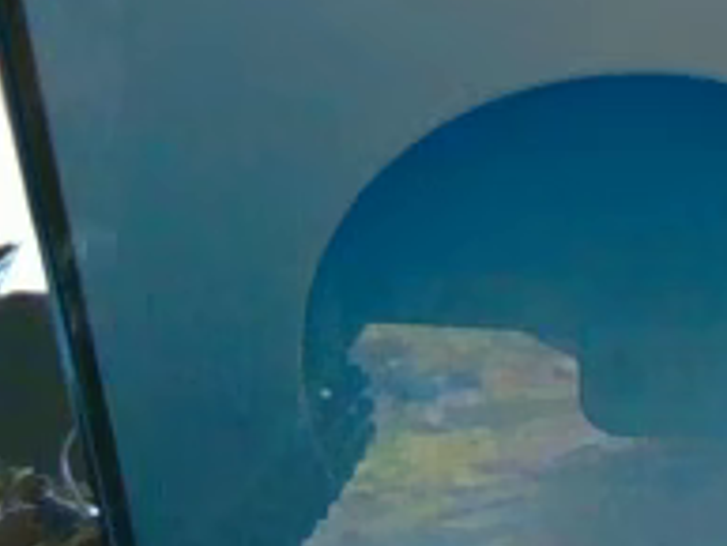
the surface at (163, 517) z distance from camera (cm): 9.2
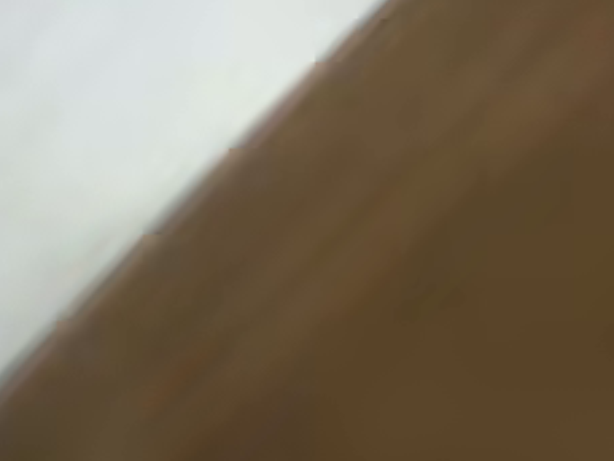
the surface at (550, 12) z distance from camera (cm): 50.4
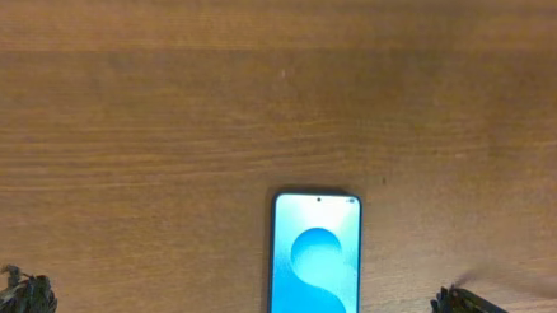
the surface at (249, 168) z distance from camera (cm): 33.6
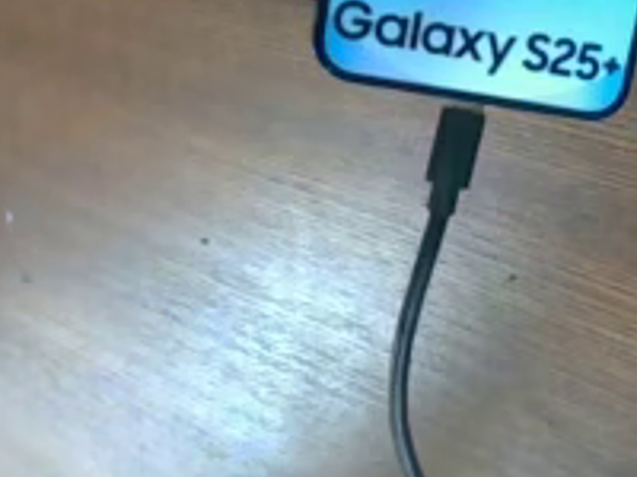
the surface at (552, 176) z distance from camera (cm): 28.4
